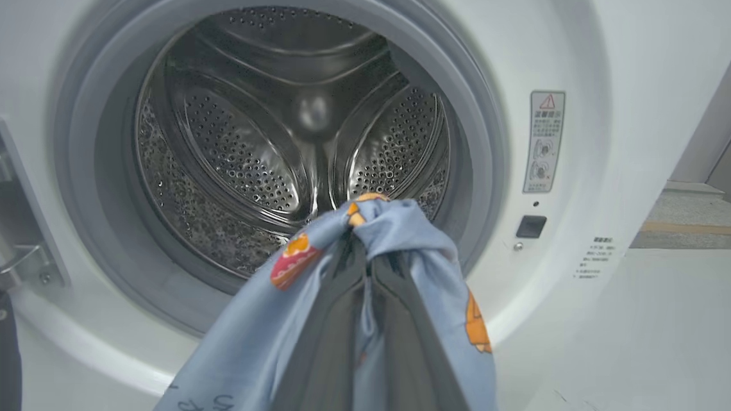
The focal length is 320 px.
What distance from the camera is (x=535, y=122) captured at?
22.7cm

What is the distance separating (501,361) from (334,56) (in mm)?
490

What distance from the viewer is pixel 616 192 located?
0.243 meters

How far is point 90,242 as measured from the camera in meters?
0.236

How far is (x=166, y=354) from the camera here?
1.014 ft

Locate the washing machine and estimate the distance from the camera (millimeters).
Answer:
(578, 50), 193 millimeters

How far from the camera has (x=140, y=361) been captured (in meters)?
0.307

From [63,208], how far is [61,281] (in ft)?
0.241

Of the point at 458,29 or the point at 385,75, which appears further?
the point at 385,75

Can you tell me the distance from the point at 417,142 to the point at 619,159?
1.259 ft

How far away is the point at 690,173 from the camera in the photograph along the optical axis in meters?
1.523

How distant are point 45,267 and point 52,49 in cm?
16.8

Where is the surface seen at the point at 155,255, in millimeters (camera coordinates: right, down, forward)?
(-193, 46, 294)

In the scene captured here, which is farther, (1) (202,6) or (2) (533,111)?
(2) (533,111)

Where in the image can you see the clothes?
(418,249)

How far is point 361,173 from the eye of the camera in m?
0.638

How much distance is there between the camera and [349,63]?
515 millimetres

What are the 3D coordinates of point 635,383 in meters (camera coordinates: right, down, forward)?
(0.619, 0.410, 0.678)
